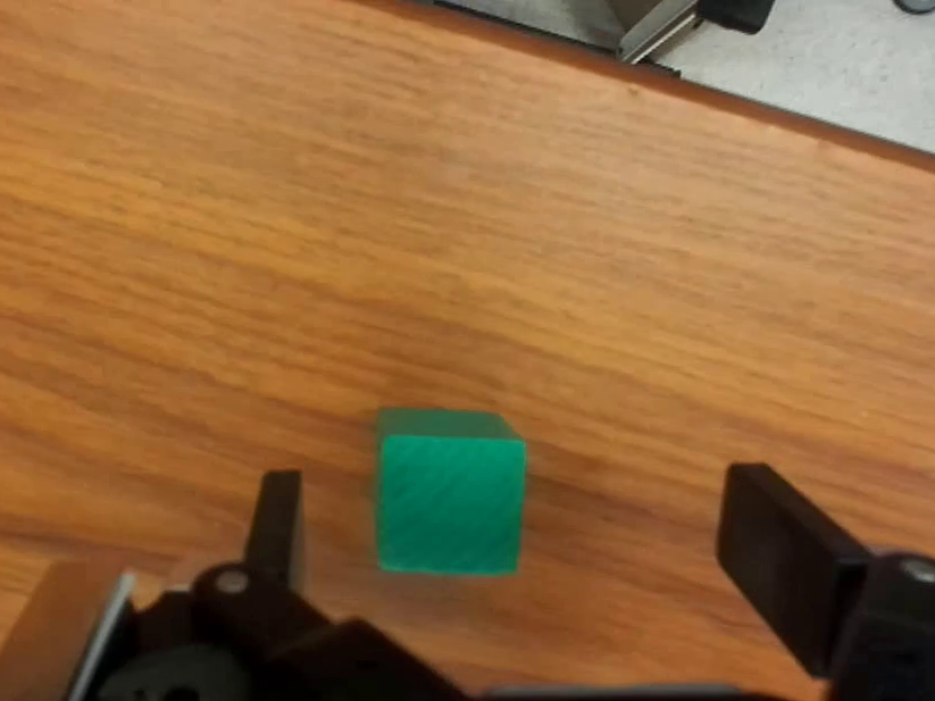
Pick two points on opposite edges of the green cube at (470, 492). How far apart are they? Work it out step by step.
Actual span ≈ 3.0 cm
Edges: (376, 489), (522, 494)
Apparent span = √((522 − 376)² + (494 − 489)²) = 146 px
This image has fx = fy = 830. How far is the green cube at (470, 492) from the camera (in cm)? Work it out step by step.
Depth = focal length × actual span ÷ apparent span = 830 × 3.0 ÷ 146 = 17.1 cm
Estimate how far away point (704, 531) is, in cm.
21.0
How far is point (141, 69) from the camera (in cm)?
18.6
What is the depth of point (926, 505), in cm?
20.9
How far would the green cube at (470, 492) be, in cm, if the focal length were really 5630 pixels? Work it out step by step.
Depth = focal length × actual span ÷ apparent span = 5630 × 3.0 ÷ 146 = 115.7 cm
